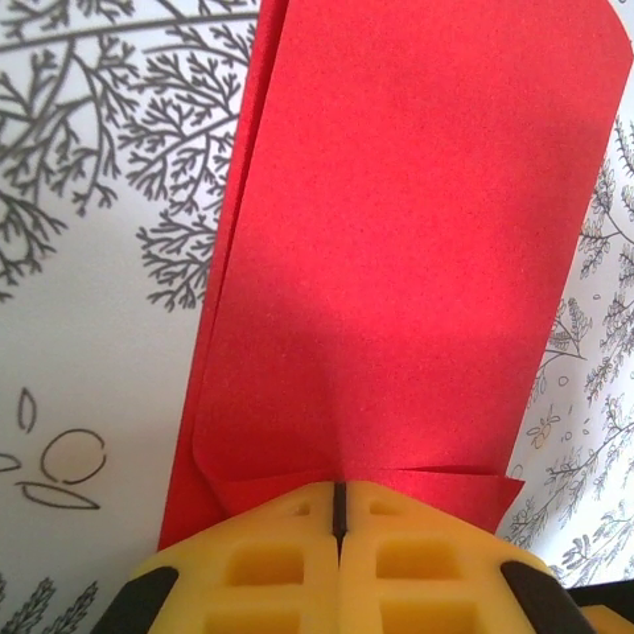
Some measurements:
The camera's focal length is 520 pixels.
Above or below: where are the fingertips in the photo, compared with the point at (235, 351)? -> below
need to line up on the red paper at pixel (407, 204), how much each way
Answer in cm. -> 1.2 right, then 5.0 up
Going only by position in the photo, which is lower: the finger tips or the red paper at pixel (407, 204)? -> the finger tips
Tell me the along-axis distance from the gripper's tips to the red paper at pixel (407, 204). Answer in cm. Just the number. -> 2.0
